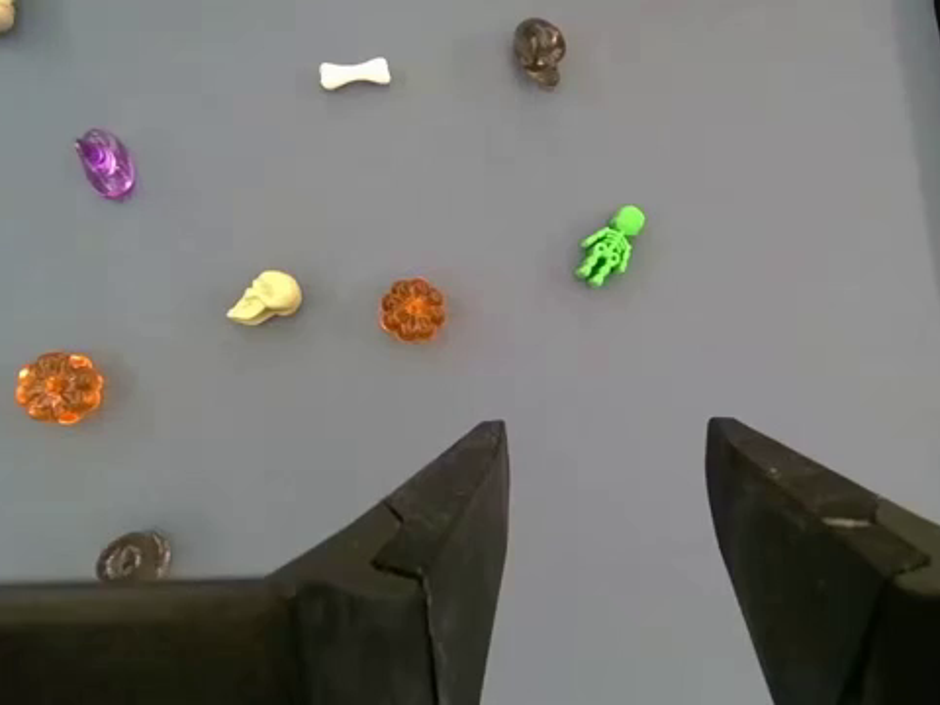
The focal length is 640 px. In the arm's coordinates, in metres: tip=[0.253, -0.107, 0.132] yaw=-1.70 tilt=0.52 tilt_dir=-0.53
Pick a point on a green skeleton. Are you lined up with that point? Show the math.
Green skeleton: at (606, 243)
Where the gripper would land: (493, 436)
Gap right in the image ≈ 0.042 m
Gap up in the image ≈ 0.075 m
Image right, in the arm's axes = (cos(yaw), sin(yaw)) = (cos(-1.70), sin(-1.70)) = (-0.129, -0.992)
Image up, in the arm's axes = (-sin(yaw), cos(yaw)) = (0.992, -0.129)
Move = gap right × image right + gap up × image up = 0.042 × (-0.129, -0.992) + 0.075 × (0.992, -0.129) = (0.069, -0.051) m
New position = tip + move = (0.253, -0.107) + (0.069, -0.051) = (0.322, -0.158) m
Distance to move = √(0.069² + (-0.051)²) = 0.086 m
Lined up (within 0.02 m)? 0.086 ≥ 0.02, so no
